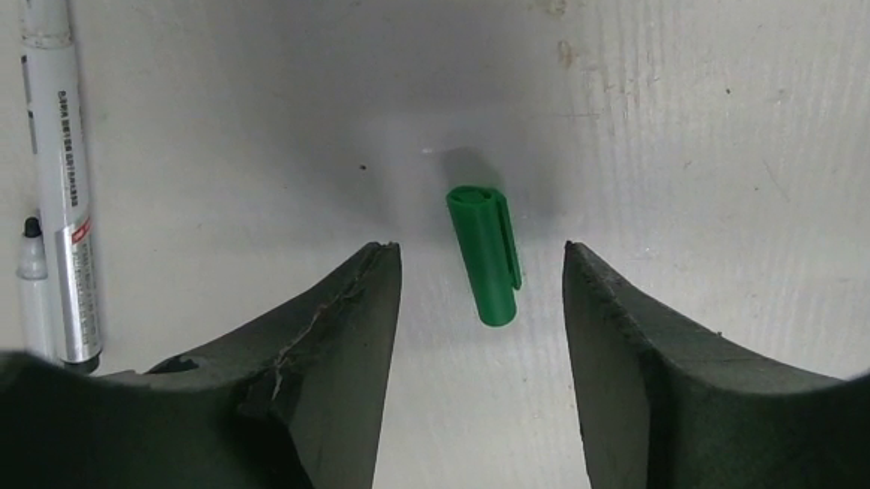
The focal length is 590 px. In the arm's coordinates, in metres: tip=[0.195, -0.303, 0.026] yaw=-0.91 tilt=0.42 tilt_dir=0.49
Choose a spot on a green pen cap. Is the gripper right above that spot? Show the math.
Green pen cap: at (480, 208)
Where the gripper would land: (479, 251)
Gap right in the picture ≈ 0.000 m
Gap up in the picture ≈ 0.013 m
Picture right, in the arm's axes = (cos(yaw), sin(yaw)) = (cos(-0.91), sin(-0.91)) = (0.614, -0.790)
Picture up, in the arm's axes = (-sin(yaw), cos(yaw)) = (0.790, 0.614)
Move = gap right × picture right + gap up × picture up = 0.000 × (0.614, -0.790) + 0.013 × (0.790, 0.614) = (0.010, 0.008) m
Target = tip + move = (0.195, -0.303) + (0.010, 0.008) = (0.205, -0.295) m
Distance to move = √(0.010² + 0.008²) = 0.013 m
Lined up (within 0.02 m)? 0.013 < 0.02, so yes
